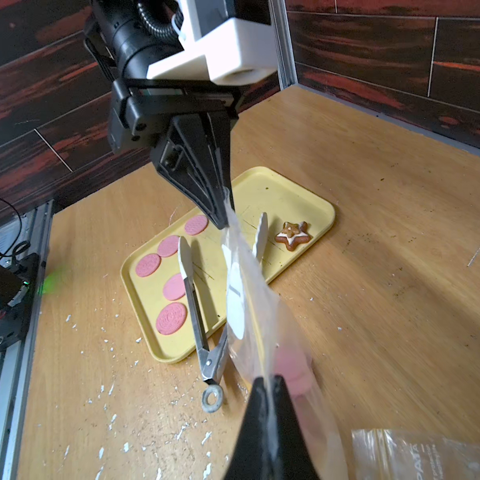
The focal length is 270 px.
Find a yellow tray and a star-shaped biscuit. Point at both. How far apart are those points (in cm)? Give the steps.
Yellow tray: at (264, 192), depth: about 48.2 cm
Star-shaped biscuit: at (294, 235), depth: about 38.4 cm
Offset in the image plane: about 8.4 cm
Depth offset = 48.2 - 38.4 = 9.8 cm
Total distance = sqrt(offset in the image plane^2 + depth offset^2) = sqrt(8.4^2 + 9.8^2) = 12.9 cm
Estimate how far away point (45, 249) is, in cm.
56.2
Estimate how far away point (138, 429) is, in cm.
28.6
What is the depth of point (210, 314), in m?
0.35
